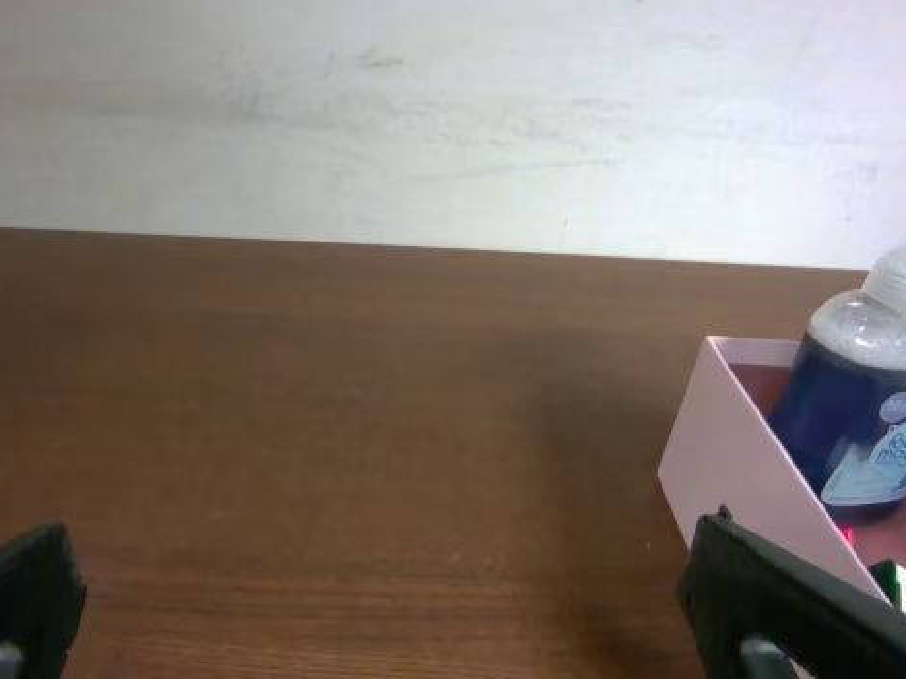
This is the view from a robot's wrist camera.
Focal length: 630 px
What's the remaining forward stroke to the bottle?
6.1 inches
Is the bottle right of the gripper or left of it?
right
